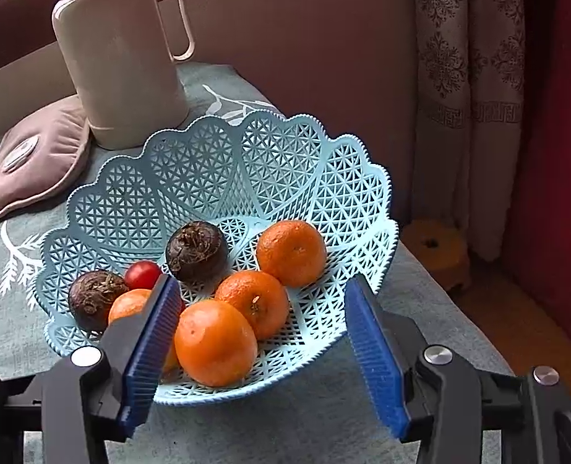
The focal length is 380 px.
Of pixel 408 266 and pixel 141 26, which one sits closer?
pixel 408 266

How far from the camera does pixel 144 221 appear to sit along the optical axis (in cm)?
27.3

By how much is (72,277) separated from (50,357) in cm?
6.0

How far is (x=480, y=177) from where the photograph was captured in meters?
0.856

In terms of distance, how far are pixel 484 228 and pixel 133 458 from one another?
990mm

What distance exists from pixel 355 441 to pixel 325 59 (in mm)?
725

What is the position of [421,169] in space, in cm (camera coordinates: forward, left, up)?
(95.3, -36.2, 15.7)

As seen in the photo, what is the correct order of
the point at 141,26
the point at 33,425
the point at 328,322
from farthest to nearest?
1. the point at 141,26
2. the point at 328,322
3. the point at 33,425

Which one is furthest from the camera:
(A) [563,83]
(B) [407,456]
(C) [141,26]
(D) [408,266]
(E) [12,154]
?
(A) [563,83]

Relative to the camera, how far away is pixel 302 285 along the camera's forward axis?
21.7 centimetres

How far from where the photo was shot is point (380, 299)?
0.688 feet

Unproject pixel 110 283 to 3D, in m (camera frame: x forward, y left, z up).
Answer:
(0.200, 0.099, -0.031)

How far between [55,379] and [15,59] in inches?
25.55

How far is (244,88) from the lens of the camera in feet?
1.550

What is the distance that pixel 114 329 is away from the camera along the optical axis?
92 mm

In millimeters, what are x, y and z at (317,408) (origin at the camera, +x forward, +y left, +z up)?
(173, -17, -87)

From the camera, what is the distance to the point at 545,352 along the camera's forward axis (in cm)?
80.5

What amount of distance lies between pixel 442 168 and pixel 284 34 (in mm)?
511

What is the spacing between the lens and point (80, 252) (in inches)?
9.10

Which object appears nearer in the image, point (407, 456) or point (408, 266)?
point (407, 456)

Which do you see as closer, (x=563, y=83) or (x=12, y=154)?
(x=12, y=154)

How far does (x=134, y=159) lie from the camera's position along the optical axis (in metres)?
0.273

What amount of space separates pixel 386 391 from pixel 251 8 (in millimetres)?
685
